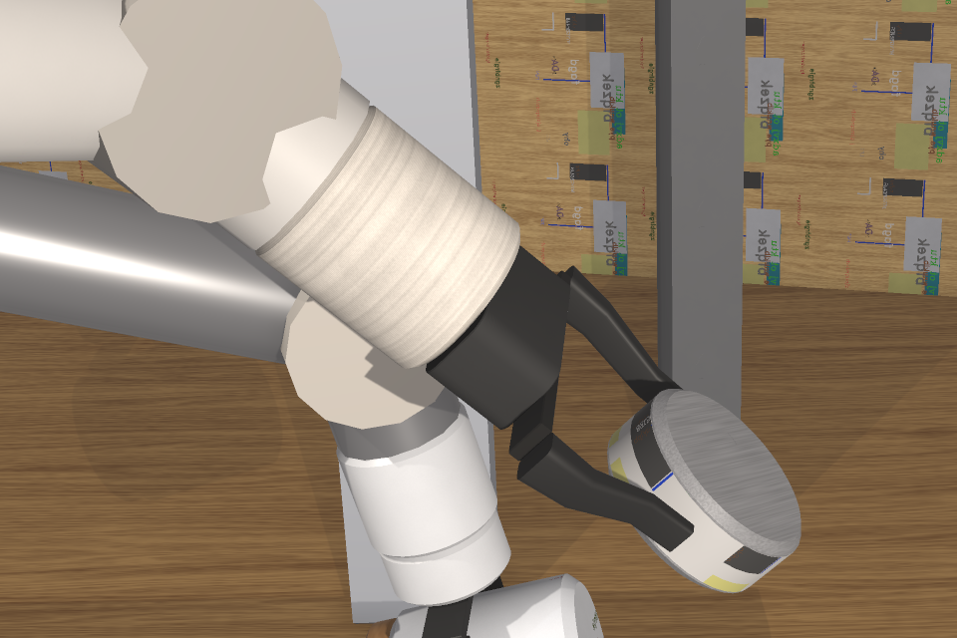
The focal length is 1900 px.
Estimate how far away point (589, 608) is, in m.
1.073
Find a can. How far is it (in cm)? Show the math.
Pixel: (710, 488)
Opposite edges: (637, 412), (769, 571)
Size in the image = sqrt((769 - 637)^2 + (571 - 412)^2) = 207 px
Real size ≈ 8.3 cm
Depth = focal length * real size / size in the image = 1900 * 8.3 / 207 = 76.2 cm
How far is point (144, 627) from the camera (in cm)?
263.5
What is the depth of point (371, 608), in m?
2.602
